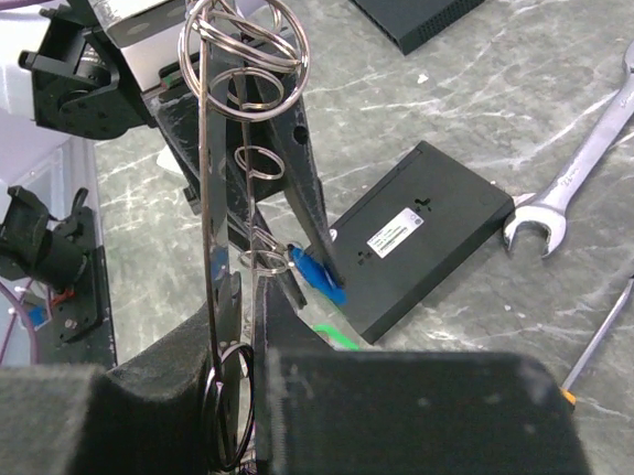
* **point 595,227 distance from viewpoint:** 14.6 inches
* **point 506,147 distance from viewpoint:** 17.0 inches
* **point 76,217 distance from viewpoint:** 25.0 inches
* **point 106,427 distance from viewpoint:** 1.2 inches
